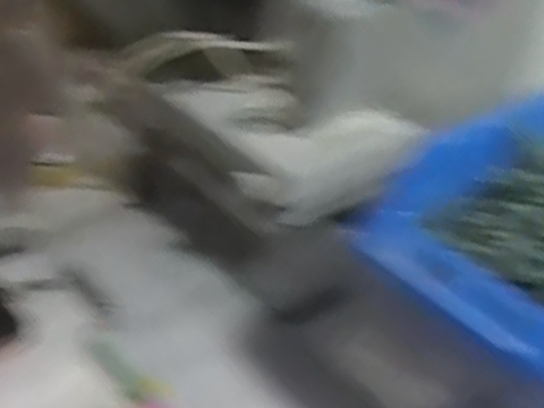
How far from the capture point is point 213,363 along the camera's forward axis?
52.2cm

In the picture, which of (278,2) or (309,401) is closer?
(309,401)

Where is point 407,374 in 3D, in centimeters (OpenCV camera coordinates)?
(9.1, 11.5, 54.8)

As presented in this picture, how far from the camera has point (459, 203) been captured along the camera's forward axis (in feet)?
1.472

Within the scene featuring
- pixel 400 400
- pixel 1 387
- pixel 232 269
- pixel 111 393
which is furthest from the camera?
pixel 232 269

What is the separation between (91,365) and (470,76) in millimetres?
324

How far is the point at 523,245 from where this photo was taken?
418 millimetres

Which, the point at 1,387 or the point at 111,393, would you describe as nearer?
the point at 1,387

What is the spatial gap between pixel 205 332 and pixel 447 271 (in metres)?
0.193

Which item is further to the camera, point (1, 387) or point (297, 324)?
point (297, 324)

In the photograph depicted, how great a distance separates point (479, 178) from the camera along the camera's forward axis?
0.449m

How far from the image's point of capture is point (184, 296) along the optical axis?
0.574 meters

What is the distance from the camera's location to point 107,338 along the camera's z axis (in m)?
0.507

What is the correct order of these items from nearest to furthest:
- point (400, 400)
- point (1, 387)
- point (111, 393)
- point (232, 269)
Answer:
point (1, 387) → point (111, 393) → point (400, 400) → point (232, 269)

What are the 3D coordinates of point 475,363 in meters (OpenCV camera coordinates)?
(0.134, 0.106, 0.545)

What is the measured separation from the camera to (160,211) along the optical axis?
657mm

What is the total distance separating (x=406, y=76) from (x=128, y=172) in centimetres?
23.8

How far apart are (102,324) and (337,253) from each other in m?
0.190

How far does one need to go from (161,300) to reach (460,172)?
0.226 meters

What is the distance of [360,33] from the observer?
59.2cm

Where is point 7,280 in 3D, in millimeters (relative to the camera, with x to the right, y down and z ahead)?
(-170, 48, 499)

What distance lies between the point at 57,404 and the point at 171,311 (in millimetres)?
117

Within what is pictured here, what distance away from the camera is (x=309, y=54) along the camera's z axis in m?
0.606
